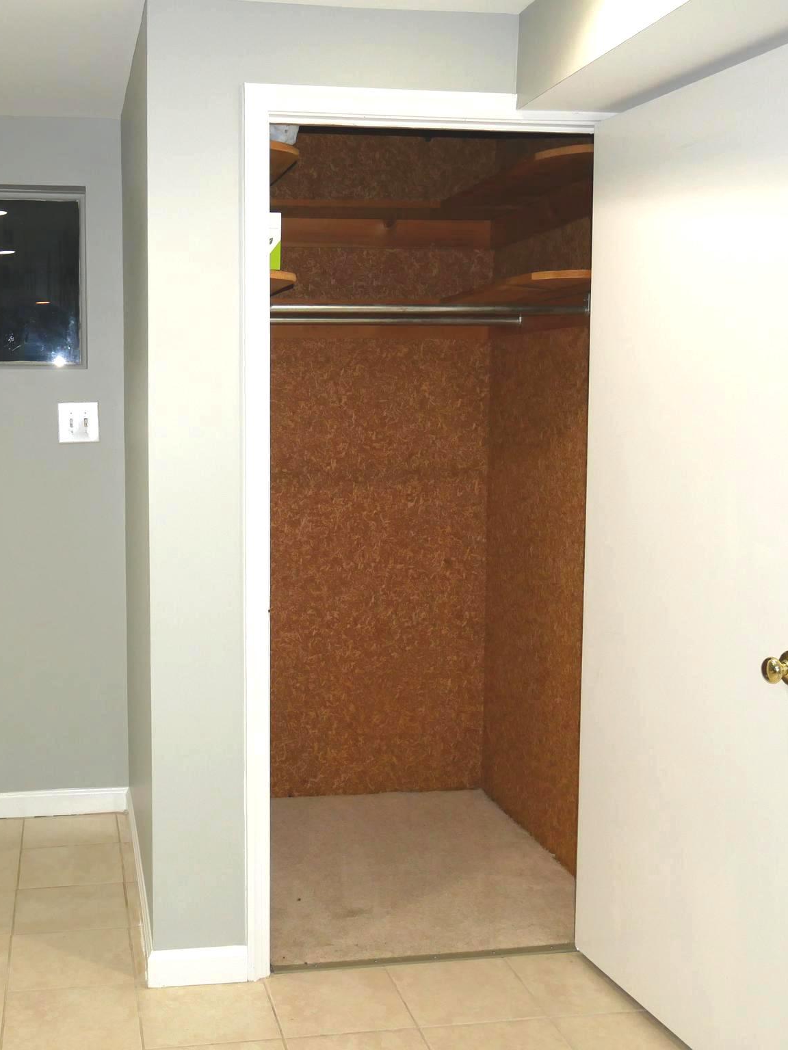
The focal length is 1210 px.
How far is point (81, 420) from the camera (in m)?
3.945
